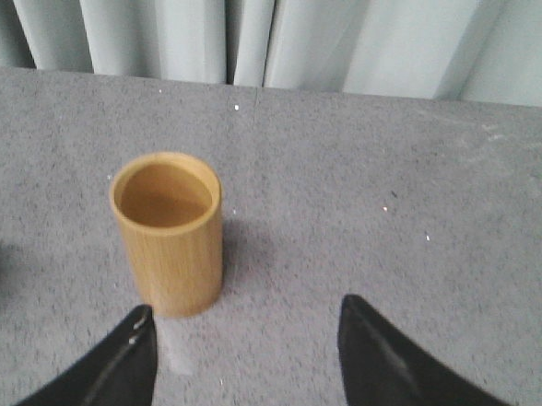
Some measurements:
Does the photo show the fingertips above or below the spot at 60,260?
In the photo, the fingertips are below the spot at 60,260.
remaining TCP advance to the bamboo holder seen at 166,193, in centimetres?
Something like 25.5 cm.
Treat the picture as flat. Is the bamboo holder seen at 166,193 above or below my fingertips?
The bamboo holder seen at 166,193 appears above the fingertips in the picture.
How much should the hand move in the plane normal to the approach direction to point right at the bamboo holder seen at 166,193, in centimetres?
Go 6.9 cm left and 4.7 cm down.
